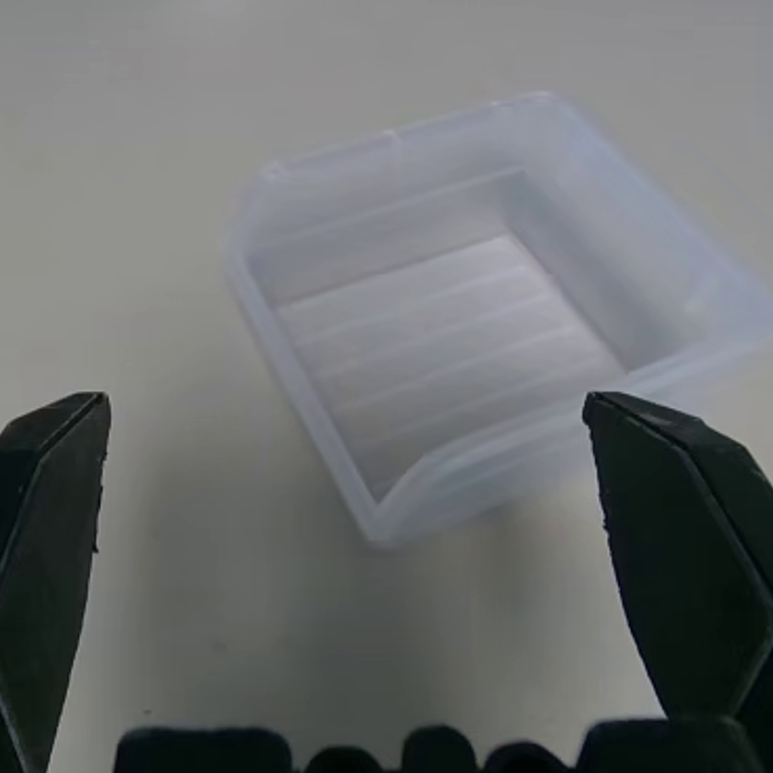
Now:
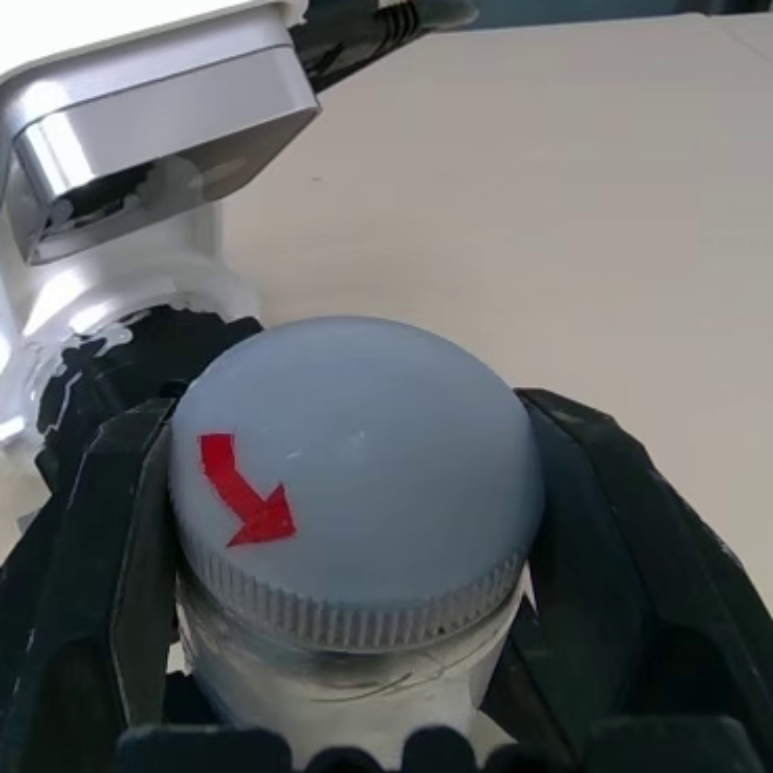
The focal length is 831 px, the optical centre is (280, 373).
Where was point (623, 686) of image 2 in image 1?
on the gripper
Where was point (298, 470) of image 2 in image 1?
out of view
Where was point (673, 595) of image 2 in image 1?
on the gripper
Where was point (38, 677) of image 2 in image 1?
on the gripper
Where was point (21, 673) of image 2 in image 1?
on the gripper
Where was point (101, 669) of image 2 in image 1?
on the gripper
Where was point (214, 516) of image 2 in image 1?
out of view
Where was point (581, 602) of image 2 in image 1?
on the gripper
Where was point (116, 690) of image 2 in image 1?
on the gripper
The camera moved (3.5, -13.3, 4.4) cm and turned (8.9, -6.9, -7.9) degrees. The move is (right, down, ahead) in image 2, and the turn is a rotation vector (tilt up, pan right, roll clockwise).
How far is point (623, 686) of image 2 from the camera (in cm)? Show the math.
Match in image 1: it moves with the camera, so can't triangulate
Estimated depth ~ 8.3 cm
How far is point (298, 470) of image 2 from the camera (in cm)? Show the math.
Match in image 1: out of view, so can't triangulate
Estimated depth ~ 10.4 cm
